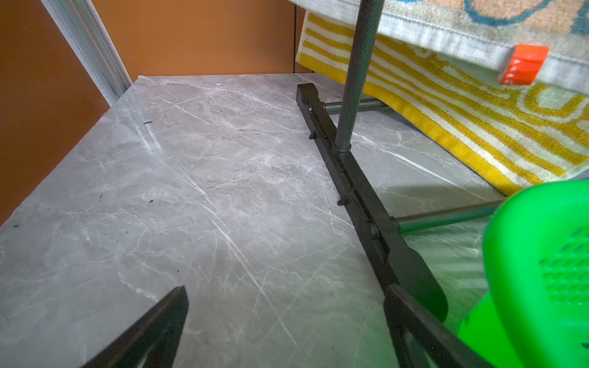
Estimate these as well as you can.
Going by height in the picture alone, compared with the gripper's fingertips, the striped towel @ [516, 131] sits higher.
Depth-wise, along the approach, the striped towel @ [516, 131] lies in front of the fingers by 6 in.
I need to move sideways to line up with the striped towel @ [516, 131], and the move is 10 in to the right.
